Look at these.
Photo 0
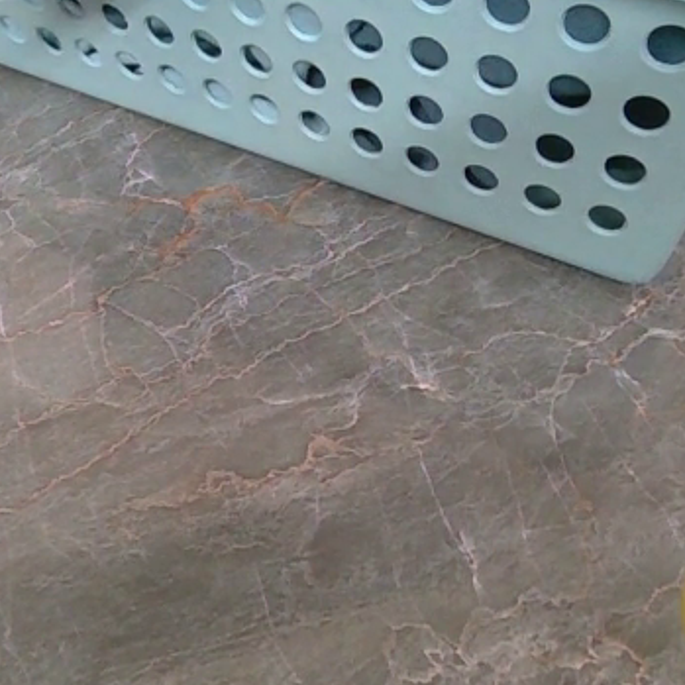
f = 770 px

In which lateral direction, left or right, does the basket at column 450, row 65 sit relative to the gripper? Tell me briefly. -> Confirmed: right.
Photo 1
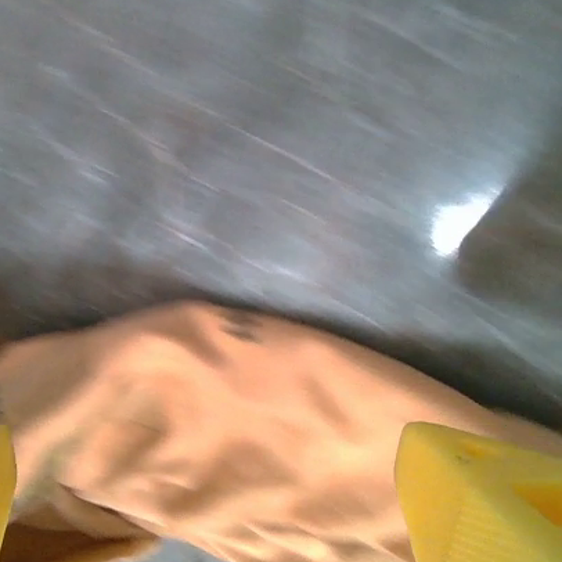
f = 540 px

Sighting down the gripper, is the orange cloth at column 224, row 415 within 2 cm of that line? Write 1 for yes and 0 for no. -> 0
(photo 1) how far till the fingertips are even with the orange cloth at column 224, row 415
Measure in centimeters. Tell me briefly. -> 4.2 cm ahead.
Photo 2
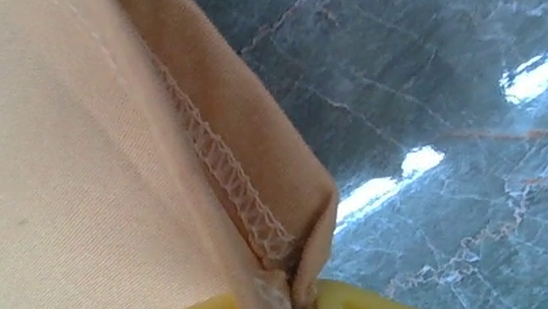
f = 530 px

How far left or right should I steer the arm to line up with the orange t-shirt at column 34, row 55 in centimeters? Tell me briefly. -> From here, 5.0 cm to the left.
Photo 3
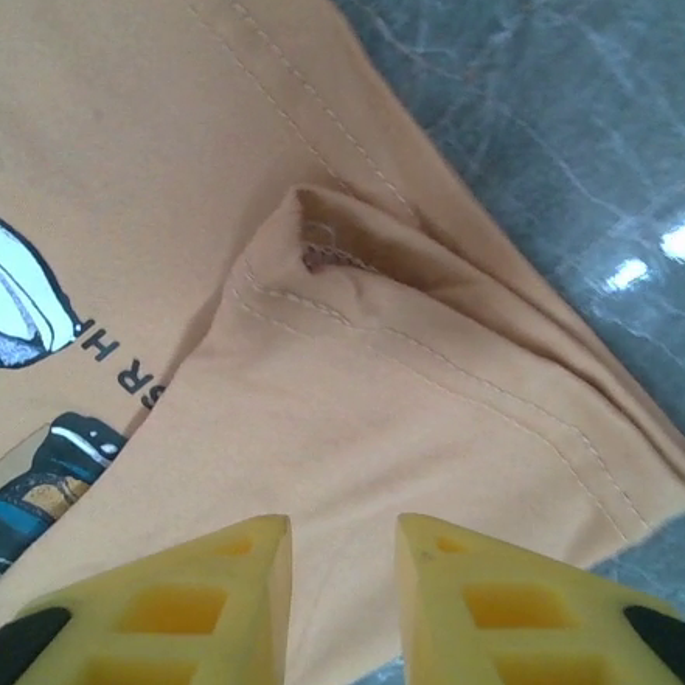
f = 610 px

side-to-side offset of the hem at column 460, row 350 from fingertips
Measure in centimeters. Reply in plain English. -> 2.3 cm to the right to line up with the hem at column 460, row 350.
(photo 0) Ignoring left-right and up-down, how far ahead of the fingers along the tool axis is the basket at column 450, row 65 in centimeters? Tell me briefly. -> 9.4 cm more.
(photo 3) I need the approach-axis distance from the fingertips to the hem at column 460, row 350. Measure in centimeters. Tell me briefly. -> 3.6 cm ahead.
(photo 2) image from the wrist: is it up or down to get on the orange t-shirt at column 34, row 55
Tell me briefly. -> Up, in its own frame.
